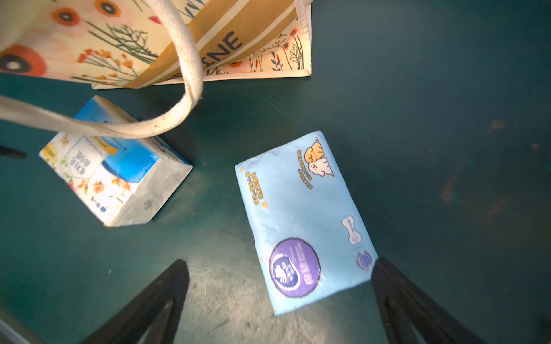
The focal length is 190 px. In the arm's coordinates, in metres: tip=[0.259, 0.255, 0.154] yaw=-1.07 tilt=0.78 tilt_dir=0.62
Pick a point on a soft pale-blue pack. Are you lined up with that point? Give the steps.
Soft pale-blue pack: pixel (316, 252)
Where the gripper would land if it went straight down: (286, 254)
Gap right in the image ≈ 0.027 m
Gap up in the image ≈ 0.003 m
Image right, in the arm's axes = (cos(yaw), sin(yaw)) = (cos(-1.07), sin(-1.07)) = (0.480, -0.877)
Image up, in the arm's axes = (-sin(yaw), cos(yaw)) = (0.877, 0.480)
Move = gap right · image right + gap up · image up = 0.027 · (0.480, -0.877) + 0.003 · (0.877, 0.480) = (0.016, -0.022) m
New position = tip + move = (0.259, 0.255) + (0.016, -0.022) = (0.275, 0.233) m
Length of the move = √(0.016² + (-0.022)²) = 0.027 m
Lined up (within 0.02 m)? 0.027 ≥ 0.02, so no
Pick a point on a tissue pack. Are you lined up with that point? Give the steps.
Tissue pack: pixel (123, 176)
Where the gripper would land if it went straight down: (286, 254)
Gap right in the image ≈ -0.170 m
Gap up in the image ≈ 0.069 m
Image right, in the arm's axes = (cos(yaw), sin(yaw)) = (cos(-1.07), sin(-1.07)) = (0.480, -0.877)
Image up, in the arm's axes = (-sin(yaw), cos(yaw)) = (0.877, 0.480)
Move = gap right · image right + gap up · image up = -0.170 · (0.480, -0.877) + 0.069 · (0.877, 0.480) = (-0.021, 0.182) m
New position = tip + move = (0.259, 0.255) + (-0.021, 0.182) = (0.238, 0.437) m
Length of the move = √((-0.021)² + 0.182²) = 0.183 m
Lined up (within 0.02 m)? 0.183 ≥ 0.02, so no
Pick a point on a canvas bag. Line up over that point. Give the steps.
Canvas bag: pixel (108, 43)
Where the gripper would land if it went straight down: (286, 254)
Gap right in the image ≈ -0.134 m
Gap up in the image ≈ 0.150 m
Image right, in the arm's axes = (cos(yaw), sin(yaw)) = (cos(-1.07), sin(-1.07)) = (0.480, -0.877)
Image up, in the arm's axes = (-sin(yaw), cos(yaw)) = (0.877, 0.480)
Move = gap right · image right + gap up · image up = -0.134 · (0.480, -0.877) + 0.150 · (0.877, 0.480) = (0.067, 0.190) m
New position = tip + move = (0.259, 0.255) + (0.067, 0.190) = (0.326, 0.445) m
Length of the move = √(0.067² + 0.190²) = 0.201 m
Lined up already (within 0.02 m)? 0.201 ≥ 0.02, so no
